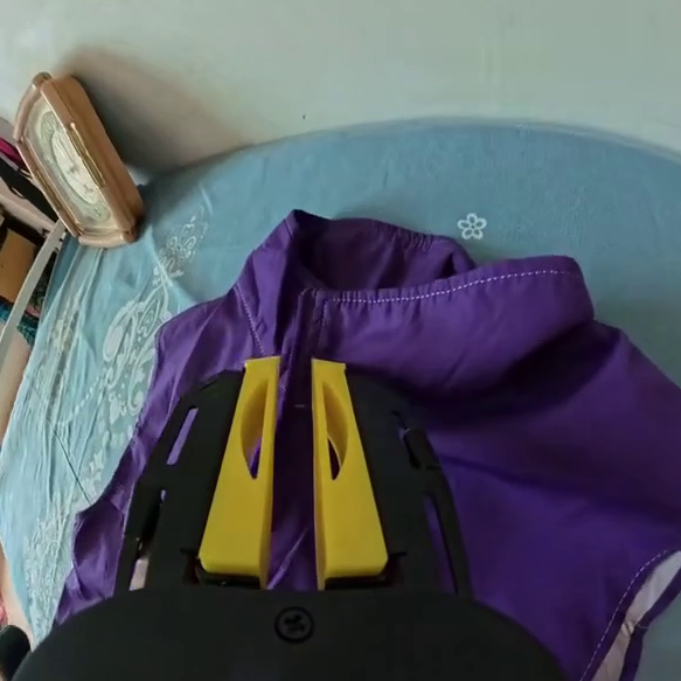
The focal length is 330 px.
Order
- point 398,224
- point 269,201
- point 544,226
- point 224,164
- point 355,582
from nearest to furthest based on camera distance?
point 355,582 → point 544,226 → point 398,224 → point 269,201 → point 224,164

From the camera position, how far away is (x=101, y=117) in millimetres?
379

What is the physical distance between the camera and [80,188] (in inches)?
18.34

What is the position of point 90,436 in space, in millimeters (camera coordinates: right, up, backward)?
(-316, -117, -325)

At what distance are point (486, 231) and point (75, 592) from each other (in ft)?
1.789

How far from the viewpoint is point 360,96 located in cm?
27.8

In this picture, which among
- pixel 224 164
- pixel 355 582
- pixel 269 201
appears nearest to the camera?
pixel 355 582

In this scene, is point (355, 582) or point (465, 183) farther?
point (465, 183)

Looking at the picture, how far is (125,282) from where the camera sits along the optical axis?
1.365ft

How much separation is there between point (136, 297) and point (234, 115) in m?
0.270

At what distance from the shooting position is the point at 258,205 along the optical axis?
320 mm

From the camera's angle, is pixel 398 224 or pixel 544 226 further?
pixel 398 224

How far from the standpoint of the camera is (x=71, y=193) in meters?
0.487

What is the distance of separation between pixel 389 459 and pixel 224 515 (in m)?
0.043

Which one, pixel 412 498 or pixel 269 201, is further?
pixel 269 201

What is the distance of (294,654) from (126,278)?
0.512 m

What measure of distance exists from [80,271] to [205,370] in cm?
56.2

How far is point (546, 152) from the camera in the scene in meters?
0.201

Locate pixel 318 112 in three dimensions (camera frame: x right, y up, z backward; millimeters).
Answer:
(-17, 250, -313)

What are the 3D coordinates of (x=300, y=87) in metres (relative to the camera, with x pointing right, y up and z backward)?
(-0.033, 0.268, -0.288)

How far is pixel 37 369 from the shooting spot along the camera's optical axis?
505mm

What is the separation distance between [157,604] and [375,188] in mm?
282

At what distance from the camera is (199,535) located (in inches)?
2.21
